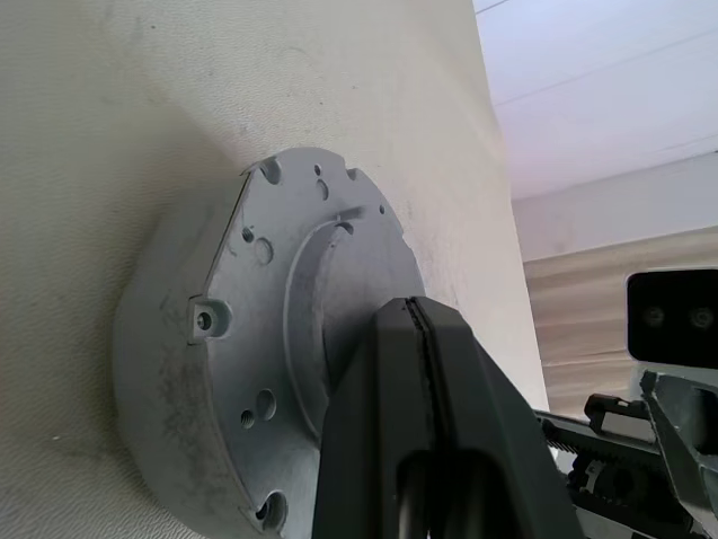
Operator: Tell me the distance from the camera to the lid seen at (304, 282). I need it in metres. Answer in JSON.
Robot: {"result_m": 0.090}
Operator: Depth reading at pixel (347, 319)? I need it in metres. Answer in JSON.
Robot: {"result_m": 0.098}
Operator: what is distance of pixel (220, 32) to the camera
I need it in metres. Answer in JSON.
Robot: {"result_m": 0.128}
Operator: Give the depth of pixel (301, 20) relative to the camera. I need it in metres. Answer in JSON.
Robot: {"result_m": 0.171}
Operator: Compare the depth of pixel (697, 388) and pixel (117, 479). Which is farther? Answer in JSON.
Robot: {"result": "pixel (697, 388)"}
Operator: checking depth order, pixel (493, 399) or pixel (157, 160) nearer the camera? Answer in JSON.
Robot: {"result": "pixel (493, 399)"}
